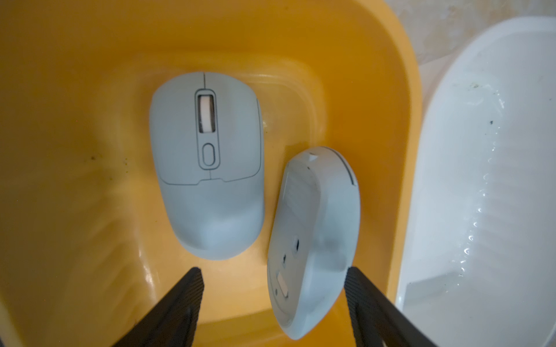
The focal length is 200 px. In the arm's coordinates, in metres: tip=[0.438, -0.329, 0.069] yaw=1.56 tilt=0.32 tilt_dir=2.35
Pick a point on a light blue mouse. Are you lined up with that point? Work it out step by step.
Light blue mouse: at (313, 240)
Going straight down, the gripper lands at: (259, 223)
Offset right in the image ≈ 0.020 m
Offset up in the image ≈ 0.017 m, after correcting for the viewing angle (in raw pixels, the point is below the landing spot)
Image right, in the arm's axes = (cos(yaw), sin(yaw)) = (cos(1.56), sin(1.56)) = (0.011, 1.000)
Image up, in the arm's axes = (-sin(yaw), cos(yaw)) = (-1.000, 0.011)
Move = offset right × image right + offset up × image up = 0.020 × (0.011, 1.000) + 0.017 × (-1.000, 0.011) = (-0.017, 0.020) m
Target = tip + move = (0.438, -0.329) + (-0.017, 0.020) = (0.421, -0.309) m
Length of the move = √((-0.017)² + 0.020²) = 0.026 m
Lined up (within 0.02 m)? 0.026 ≥ 0.02, so no
